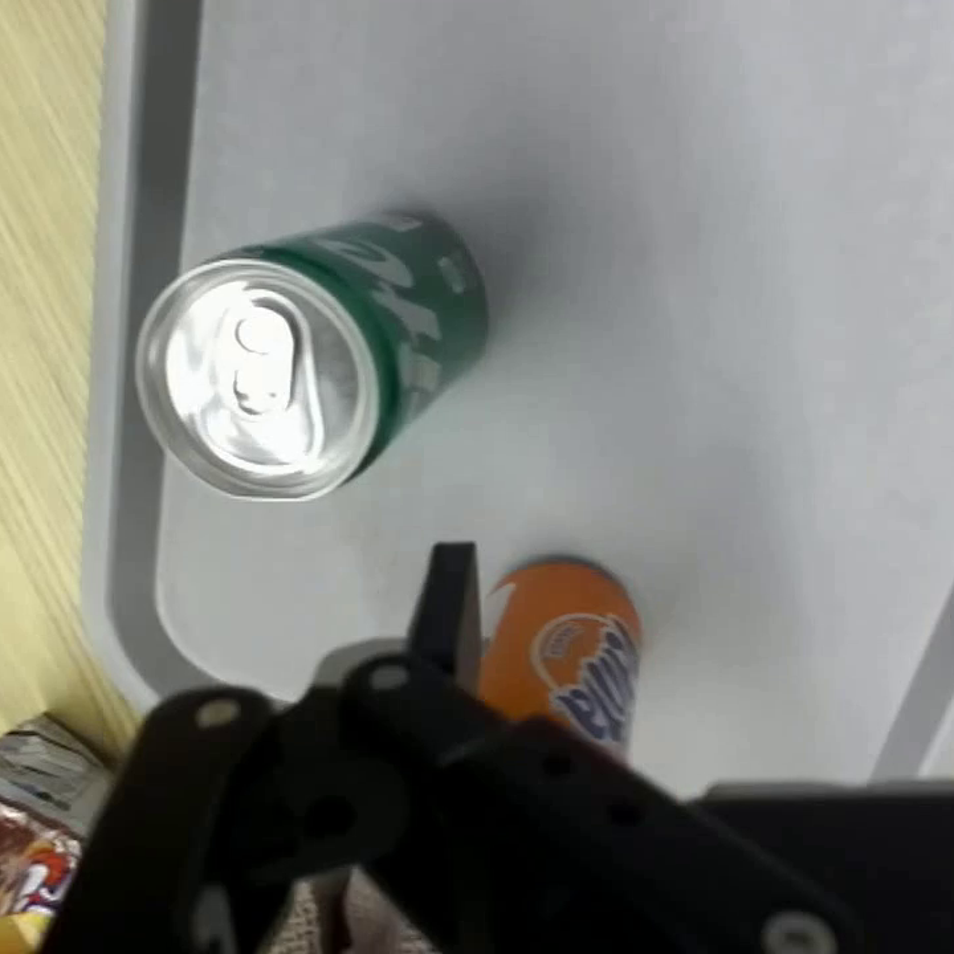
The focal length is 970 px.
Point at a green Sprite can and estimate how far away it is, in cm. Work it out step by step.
Location: (310, 335)
Edge pixels: (287, 238), (345, 481)
Size in pixels = sqrt((345 - 287)^2 + (481 - 238)^2) = 250 px
Real size ≈ 5.3 cm
Distance = focal length * real size / size in pixels = 970 * 5.3 / 250 = 20.6 cm
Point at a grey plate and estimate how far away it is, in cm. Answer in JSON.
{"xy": [834, 216], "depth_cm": 27.6}
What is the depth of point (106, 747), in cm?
38.9
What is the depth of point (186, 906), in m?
0.078
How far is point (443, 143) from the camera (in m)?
0.285
